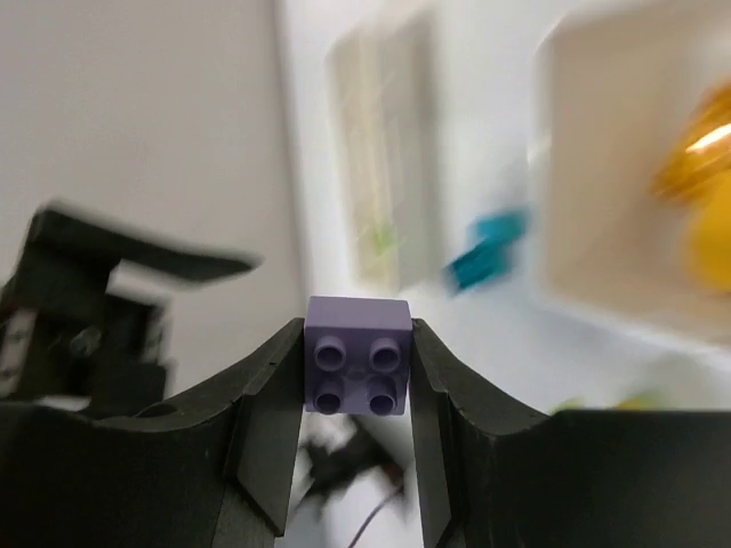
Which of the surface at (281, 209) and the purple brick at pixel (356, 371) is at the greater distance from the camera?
As for the surface at (281, 209) and the purple brick at pixel (356, 371), the farther away is the surface at (281, 209).
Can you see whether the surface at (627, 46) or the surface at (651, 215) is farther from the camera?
Looking at the surface at (627, 46) and the surface at (651, 215), the one further back is the surface at (651, 215).
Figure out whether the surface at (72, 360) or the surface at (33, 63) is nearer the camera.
The nearer to the camera, of the surface at (33, 63) and the surface at (72, 360), is the surface at (72, 360).
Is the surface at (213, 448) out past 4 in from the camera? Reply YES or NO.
NO
